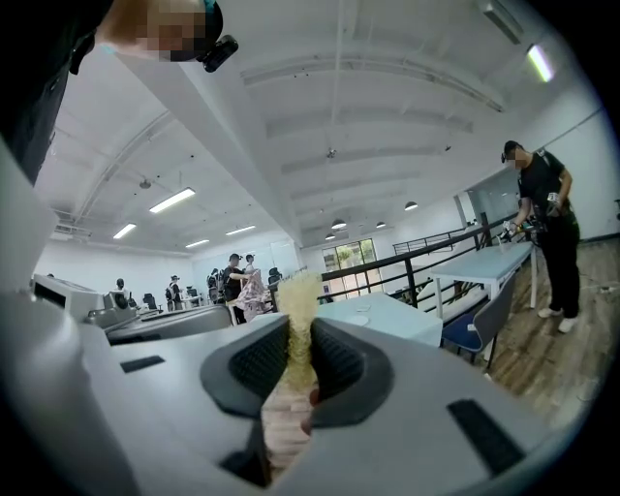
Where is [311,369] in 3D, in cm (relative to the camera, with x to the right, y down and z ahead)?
(0.8, 9.8, 9.7)

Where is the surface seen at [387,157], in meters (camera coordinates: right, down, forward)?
(2.555, -2.691, 3.625)

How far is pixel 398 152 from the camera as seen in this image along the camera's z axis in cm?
351.2

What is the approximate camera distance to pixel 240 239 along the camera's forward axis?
596.0 cm

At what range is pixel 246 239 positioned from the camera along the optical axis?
19.627 ft

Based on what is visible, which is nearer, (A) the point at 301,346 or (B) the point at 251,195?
(A) the point at 301,346

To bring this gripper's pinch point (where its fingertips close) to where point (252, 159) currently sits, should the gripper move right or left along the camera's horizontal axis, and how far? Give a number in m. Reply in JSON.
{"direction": "left", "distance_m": 0.520}

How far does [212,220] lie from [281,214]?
3.836 m

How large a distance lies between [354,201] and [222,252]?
6.170 metres

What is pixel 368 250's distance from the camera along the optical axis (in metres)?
6.375

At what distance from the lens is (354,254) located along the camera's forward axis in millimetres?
6375

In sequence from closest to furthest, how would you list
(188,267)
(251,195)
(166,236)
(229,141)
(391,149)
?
(229,141)
(251,195)
(391,149)
(166,236)
(188,267)

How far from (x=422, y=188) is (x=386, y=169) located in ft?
7.379

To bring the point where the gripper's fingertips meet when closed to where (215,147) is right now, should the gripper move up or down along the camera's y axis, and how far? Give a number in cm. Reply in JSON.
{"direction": "up", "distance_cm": 83.8}

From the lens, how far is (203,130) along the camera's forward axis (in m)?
0.727

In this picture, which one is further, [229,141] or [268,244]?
[268,244]

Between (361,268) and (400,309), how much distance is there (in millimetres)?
719

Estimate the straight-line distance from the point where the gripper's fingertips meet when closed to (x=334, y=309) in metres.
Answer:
1.150

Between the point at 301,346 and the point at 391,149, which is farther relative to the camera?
the point at 391,149

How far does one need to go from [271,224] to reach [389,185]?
205.70 inches

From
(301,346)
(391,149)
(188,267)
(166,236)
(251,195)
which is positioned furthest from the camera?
(188,267)

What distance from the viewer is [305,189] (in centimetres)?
482.0

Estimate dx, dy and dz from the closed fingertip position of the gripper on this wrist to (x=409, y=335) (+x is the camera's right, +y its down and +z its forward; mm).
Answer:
(491, 347, 406)

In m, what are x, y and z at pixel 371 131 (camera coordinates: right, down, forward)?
(1.652, -2.748, 2.742)

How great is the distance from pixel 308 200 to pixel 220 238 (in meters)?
4.032

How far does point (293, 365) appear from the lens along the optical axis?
0.097m

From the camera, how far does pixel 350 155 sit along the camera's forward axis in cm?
360.7
